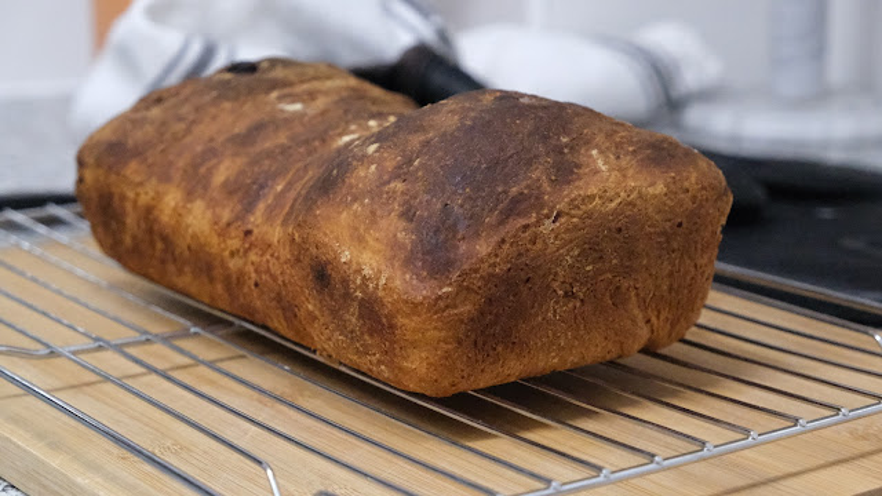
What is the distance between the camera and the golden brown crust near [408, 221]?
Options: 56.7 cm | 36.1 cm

56.7 cm

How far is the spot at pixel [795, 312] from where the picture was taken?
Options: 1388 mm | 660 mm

660 mm

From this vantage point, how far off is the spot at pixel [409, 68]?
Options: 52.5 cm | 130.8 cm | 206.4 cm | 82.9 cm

82.9 cm

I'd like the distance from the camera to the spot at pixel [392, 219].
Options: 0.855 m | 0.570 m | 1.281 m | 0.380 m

0.570 m

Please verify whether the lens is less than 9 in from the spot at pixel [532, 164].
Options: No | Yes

No

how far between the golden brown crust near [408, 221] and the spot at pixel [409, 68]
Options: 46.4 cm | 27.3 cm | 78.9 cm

27.3 cm

